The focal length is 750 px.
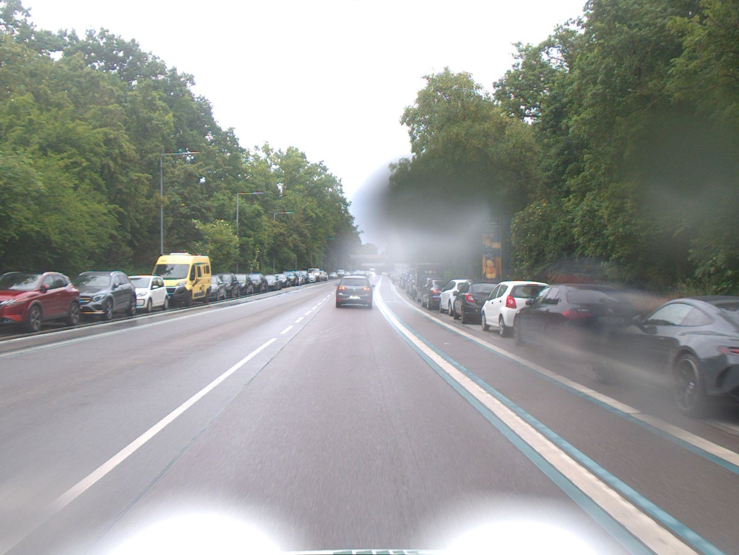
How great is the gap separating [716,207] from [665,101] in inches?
297

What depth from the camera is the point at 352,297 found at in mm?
33898

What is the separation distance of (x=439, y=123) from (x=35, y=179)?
24055 millimetres

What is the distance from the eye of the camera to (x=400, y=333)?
20458 mm

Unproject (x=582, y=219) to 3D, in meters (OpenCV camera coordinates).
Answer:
(8.51, -2.19, 29.97)

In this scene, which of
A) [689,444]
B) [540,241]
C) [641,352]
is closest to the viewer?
[689,444]

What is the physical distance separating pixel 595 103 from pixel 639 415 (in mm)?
19625

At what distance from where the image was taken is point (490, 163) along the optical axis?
42535 mm

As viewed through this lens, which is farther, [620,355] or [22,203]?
[22,203]

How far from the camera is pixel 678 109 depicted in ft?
92.2

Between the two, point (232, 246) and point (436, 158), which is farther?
point (232, 246)

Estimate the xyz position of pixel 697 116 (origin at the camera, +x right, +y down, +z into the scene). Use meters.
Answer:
(11.83, -5.54, 27.14)

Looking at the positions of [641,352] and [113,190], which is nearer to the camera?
[641,352]

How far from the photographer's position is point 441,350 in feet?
51.6

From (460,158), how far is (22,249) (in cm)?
2281

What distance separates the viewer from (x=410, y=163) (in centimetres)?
4377

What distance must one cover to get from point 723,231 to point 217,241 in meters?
43.5

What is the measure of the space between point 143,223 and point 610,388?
3648 cm

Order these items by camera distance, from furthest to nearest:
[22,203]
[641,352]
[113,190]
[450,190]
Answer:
[450,190]
[113,190]
[22,203]
[641,352]

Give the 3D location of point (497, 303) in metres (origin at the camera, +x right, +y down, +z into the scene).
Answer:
(3.61, 0.70, 21.15)

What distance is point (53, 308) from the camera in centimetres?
2161

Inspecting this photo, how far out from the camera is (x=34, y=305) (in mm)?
20856

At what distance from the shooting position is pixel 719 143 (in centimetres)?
2399
